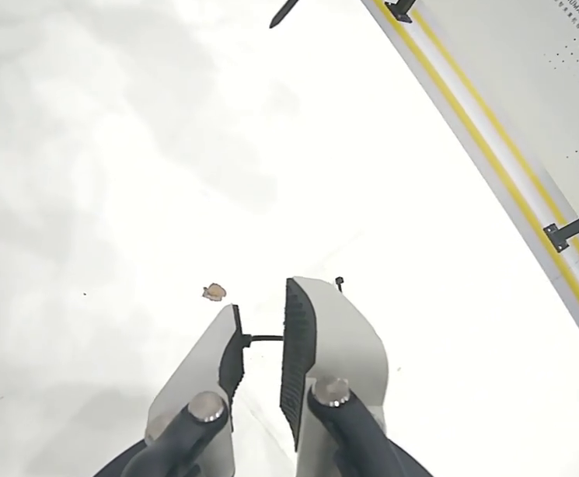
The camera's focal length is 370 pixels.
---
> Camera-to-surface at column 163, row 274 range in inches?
8 inches
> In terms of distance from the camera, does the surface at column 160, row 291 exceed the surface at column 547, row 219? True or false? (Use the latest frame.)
false
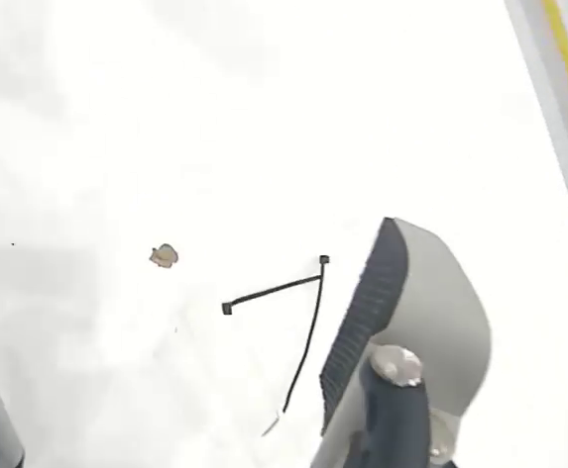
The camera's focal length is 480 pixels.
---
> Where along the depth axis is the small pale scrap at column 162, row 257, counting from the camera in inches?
8 inches
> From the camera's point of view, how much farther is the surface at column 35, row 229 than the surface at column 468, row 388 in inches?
4 inches
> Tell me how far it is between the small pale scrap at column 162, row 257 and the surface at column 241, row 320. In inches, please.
2 inches
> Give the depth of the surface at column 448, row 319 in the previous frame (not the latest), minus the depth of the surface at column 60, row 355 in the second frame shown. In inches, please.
4 inches
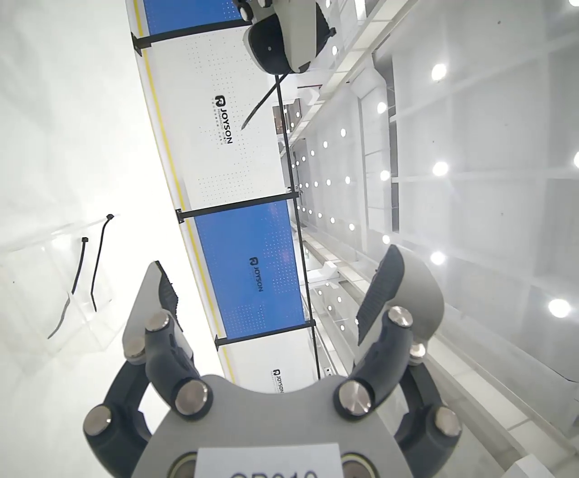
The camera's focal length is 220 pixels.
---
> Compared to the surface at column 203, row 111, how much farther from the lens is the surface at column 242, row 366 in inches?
42 inches
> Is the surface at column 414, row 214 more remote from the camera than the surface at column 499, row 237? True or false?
true
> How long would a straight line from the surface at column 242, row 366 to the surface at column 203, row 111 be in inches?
98 inches
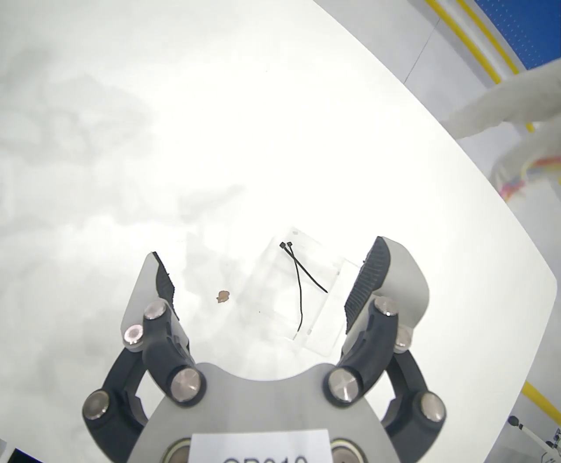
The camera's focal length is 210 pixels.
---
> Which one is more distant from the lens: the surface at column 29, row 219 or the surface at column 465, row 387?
the surface at column 465, row 387
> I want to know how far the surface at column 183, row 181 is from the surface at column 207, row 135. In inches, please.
2 inches
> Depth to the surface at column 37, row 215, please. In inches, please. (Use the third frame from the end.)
7 inches
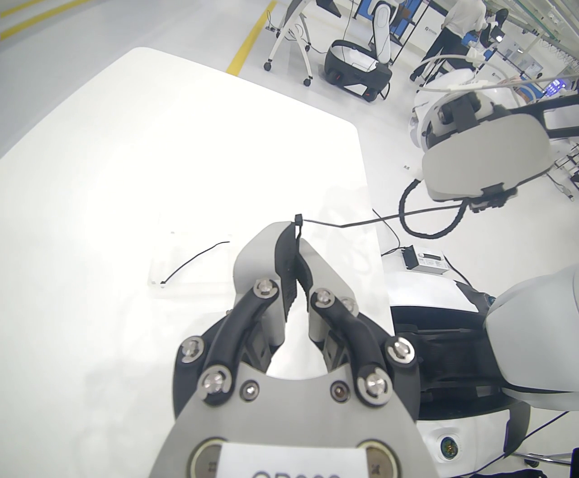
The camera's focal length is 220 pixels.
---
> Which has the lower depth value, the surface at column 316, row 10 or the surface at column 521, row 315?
the surface at column 521, row 315
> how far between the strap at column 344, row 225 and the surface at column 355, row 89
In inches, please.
99 inches
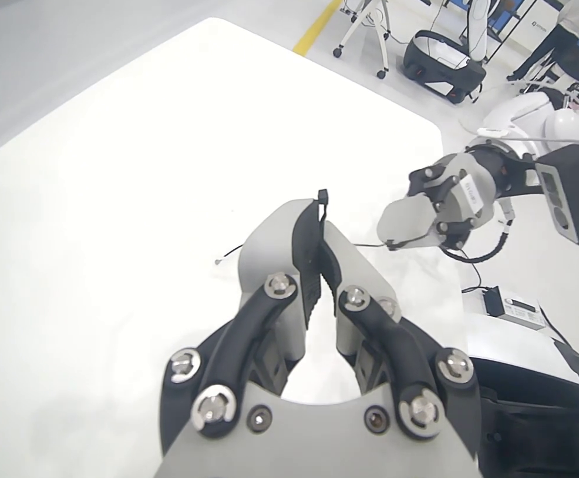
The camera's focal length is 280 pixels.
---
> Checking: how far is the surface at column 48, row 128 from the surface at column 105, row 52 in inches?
56 inches
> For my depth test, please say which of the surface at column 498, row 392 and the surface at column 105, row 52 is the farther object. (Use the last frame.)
the surface at column 105, row 52
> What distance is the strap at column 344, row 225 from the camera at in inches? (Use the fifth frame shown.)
16 inches
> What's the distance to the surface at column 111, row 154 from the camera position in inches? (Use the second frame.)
8 inches
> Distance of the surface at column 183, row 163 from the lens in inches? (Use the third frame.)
59 inches
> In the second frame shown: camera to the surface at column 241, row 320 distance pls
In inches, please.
9 inches
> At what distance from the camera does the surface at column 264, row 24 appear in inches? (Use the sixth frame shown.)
80 inches
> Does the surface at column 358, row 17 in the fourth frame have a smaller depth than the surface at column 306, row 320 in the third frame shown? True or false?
true
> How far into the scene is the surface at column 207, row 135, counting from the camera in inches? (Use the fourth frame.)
9 inches
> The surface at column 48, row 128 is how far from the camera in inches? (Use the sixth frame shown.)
13 inches
